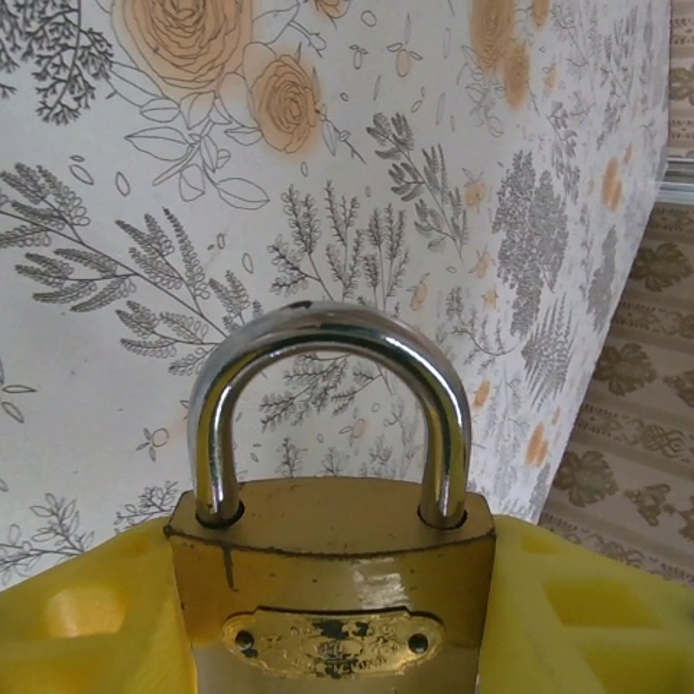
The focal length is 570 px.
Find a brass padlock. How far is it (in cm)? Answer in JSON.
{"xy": [323, 584], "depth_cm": 7.7}
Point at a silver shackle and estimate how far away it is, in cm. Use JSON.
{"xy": [307, 326], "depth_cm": 7.5}
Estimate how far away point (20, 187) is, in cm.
11.6
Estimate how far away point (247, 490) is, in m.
0.09
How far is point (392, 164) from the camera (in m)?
0.22
